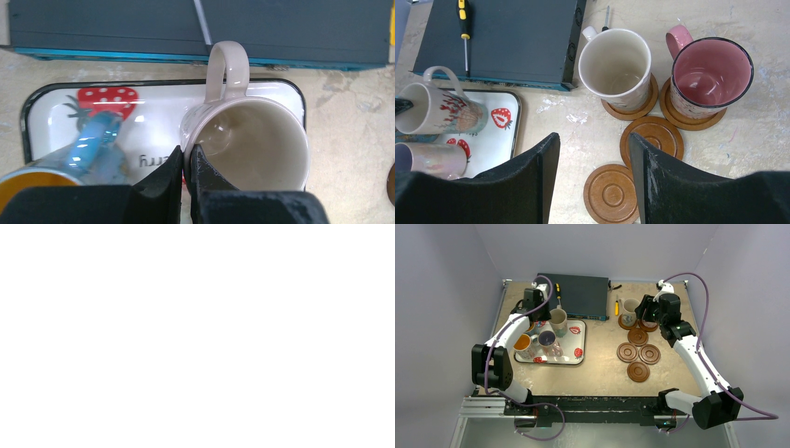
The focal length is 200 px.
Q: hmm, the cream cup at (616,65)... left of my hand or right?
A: right
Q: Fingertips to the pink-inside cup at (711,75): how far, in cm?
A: 27.0 cm
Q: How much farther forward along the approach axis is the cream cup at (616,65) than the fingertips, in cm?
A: 19.5 cm
